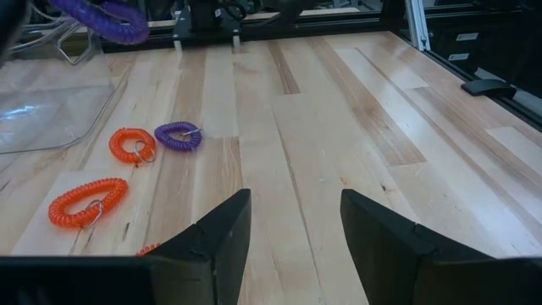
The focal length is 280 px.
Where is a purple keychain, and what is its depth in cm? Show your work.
Location: (185, 127)
Endpoints: (155, 136), (201, 136)
Span in pixels = 201 - 155 = 46 px
Physical span ≈ 5.0 cm
Depth = focal length × physical span / span in pixels = 280 × 5.0 / 46 = 30.4 cm
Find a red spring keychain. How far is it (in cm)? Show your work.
Location: (141, 155)
Endpoints: (109, 145), (155, 145)
Span in pixels = 155 - 109 = 46 px
Physical span ≈ 4.7 cm
Depth = focal length × physical span / span in pixels = 280 × 4.7 / 46 = 28.6 cm
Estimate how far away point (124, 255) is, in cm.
19.8
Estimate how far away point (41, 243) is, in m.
0.21
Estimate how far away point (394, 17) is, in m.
0.54
